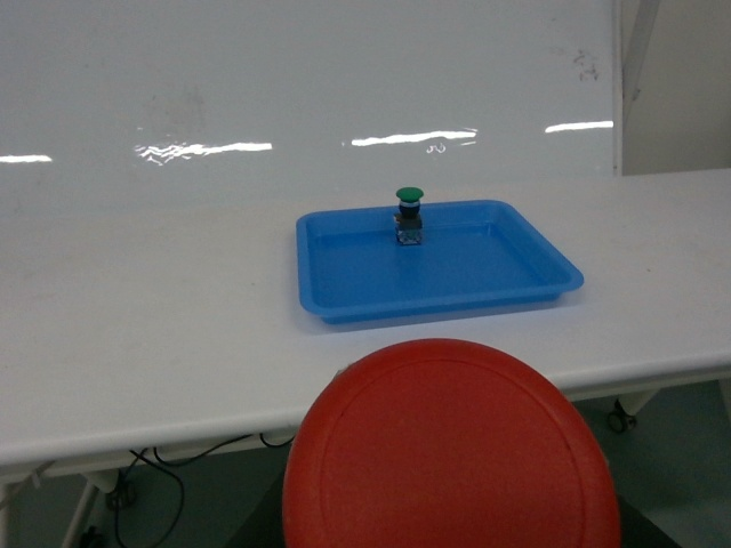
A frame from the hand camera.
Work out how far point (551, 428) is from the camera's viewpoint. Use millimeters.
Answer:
The depth is 74 millimeters.
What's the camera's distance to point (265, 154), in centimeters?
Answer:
82 centimeters.
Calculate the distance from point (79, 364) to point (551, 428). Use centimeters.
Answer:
Estimated: 52 centimeters.
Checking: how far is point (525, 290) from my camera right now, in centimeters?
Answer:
Estimated at 52 centimeters.
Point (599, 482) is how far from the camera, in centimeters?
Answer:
Looks like 7 centimeters.
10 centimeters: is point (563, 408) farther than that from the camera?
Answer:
Nope
